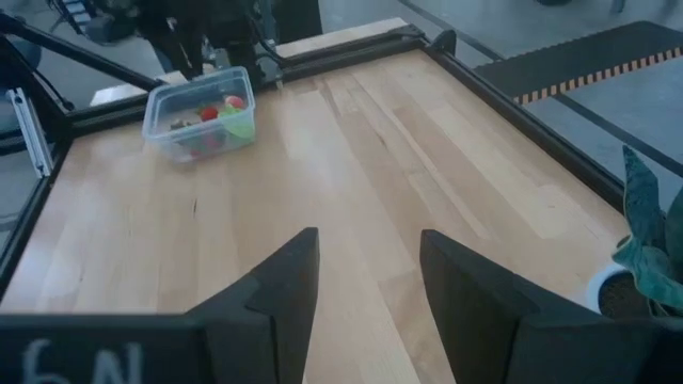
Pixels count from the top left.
the potted plant at pixel (x=657, y=287) lateral side:
right
depth reading for the potted plant at pixel (x=657, y=287):
14.3 cm
